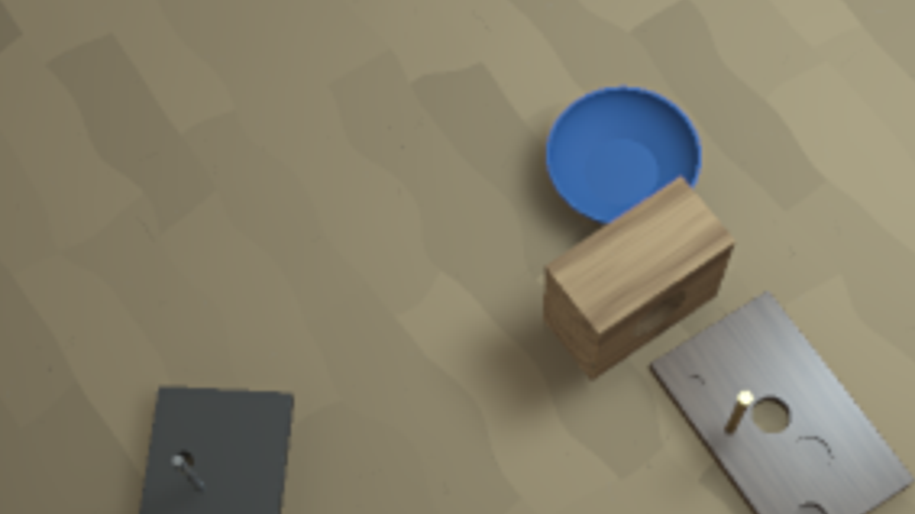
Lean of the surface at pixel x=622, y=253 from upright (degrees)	90°
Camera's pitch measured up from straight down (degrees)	24°
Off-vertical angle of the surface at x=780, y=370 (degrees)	90°
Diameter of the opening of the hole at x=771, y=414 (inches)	1 inch
